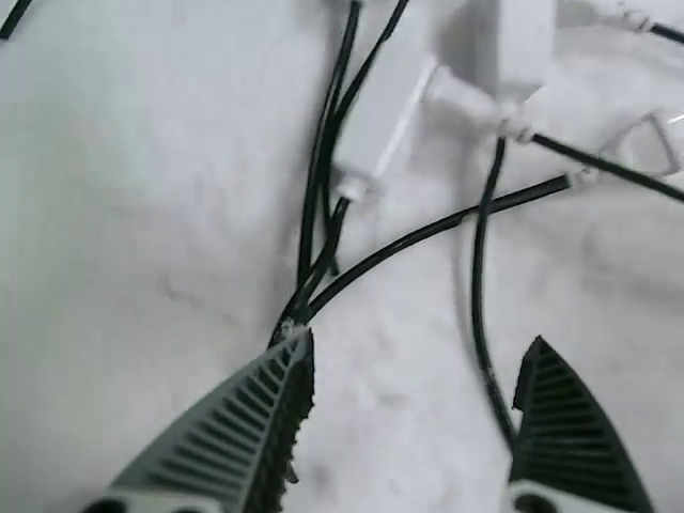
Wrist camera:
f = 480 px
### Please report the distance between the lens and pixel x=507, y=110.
Approx. 0.169 m

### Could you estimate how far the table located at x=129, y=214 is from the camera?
Approx. 0.197 m

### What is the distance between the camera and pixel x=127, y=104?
Approx. 0.199 m

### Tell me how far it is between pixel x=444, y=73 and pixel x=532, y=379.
Approx. 0.109 m

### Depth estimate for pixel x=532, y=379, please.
Approx. 0.103 m

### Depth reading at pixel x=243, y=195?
Approx. 0.194 m

